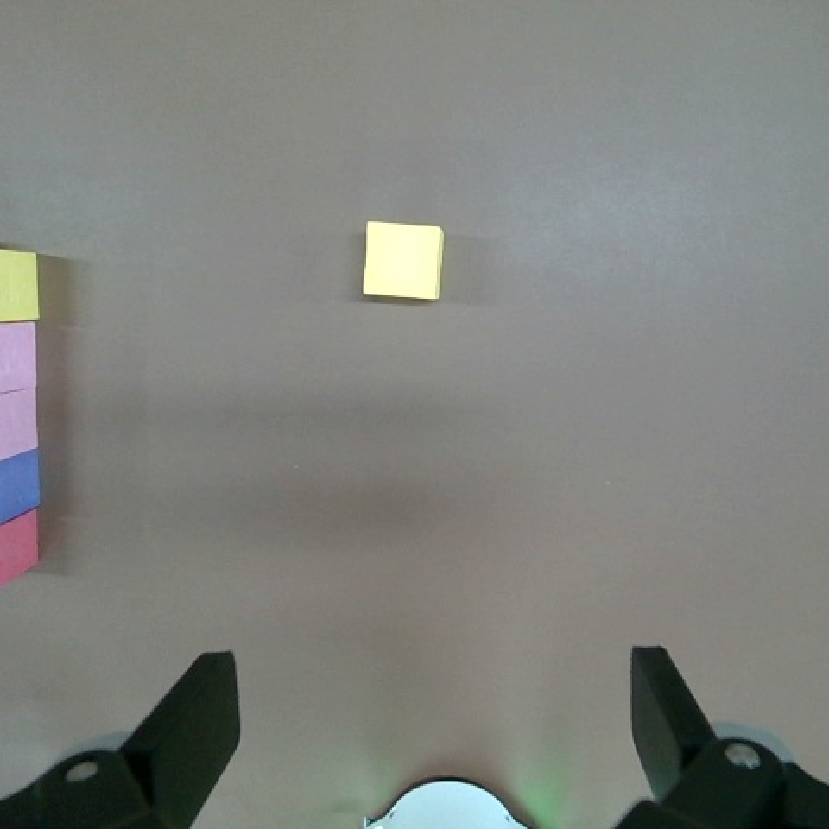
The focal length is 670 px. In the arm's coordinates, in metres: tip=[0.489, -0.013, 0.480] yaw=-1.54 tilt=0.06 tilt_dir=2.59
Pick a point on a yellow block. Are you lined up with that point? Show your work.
Yellow block: at (403, 251)
Going straight down, the gripper lands at: (480, 393)
Offset right in the picture ≈ -0.062 m
Offset up in the picture ≈ 0.129 m
Picture right, in the arm's axes = (cos(yaw), sin(yaw)) = (cos(-1.54), sin(-1.54)) = (0.031, -1.000)
Picture up, in the arm's axes = (-sin(yaw), cos(yaw)) = (1.000, 0.031)
Move = offset right × picture right + offset up × picture up = -0.062 × (0.031, -1.000) + 0.129 × (1.000, 0.031) = (0.127, 0.066) m
Target = tip + move = (0.489, -0.013) + (0.127, 0.066) = (0.616, 0.053) m
Length of the move = √(0.127² + 0.066²) = 0.143 m
Lined up (within 0.02 m)? 0.143 ≥ 0.02, so no
